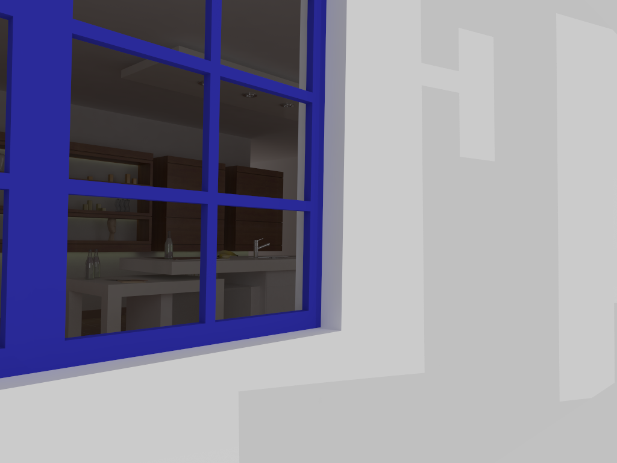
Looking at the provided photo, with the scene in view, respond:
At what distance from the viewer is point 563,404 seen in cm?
306

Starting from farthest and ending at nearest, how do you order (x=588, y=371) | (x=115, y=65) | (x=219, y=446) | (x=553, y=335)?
(x=115, y=65) → (x=588, y=371) → (x=553, y=335) → (x=219, y=446)

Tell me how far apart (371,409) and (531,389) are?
136 cm

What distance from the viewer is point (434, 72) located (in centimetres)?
202

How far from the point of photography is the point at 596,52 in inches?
137

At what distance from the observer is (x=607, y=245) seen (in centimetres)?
368

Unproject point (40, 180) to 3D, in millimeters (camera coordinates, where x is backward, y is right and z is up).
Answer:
(-1075, -540, 102)

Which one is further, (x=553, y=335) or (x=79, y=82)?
(x=79, y=82)

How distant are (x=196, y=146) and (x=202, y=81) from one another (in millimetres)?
2808

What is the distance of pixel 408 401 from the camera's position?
6.21ft

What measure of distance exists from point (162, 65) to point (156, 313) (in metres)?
1.97

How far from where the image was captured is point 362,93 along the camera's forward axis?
5.57ft

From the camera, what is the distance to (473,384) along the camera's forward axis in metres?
2.26

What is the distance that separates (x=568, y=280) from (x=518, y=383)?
848 mm

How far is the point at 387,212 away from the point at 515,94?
3.94 feet

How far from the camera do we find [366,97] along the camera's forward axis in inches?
67.4

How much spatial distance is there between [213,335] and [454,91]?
1.39 metres

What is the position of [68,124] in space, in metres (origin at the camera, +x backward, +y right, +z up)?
(-1.12, -0.50, 0.22)

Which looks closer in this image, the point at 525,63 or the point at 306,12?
the point at 306,12

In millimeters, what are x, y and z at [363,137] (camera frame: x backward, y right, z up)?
(-1704, 176, 301)

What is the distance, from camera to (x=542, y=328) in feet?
9.25

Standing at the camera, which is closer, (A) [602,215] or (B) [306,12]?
(B) [306,12]

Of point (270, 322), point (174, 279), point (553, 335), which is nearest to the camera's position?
point (270, 322)
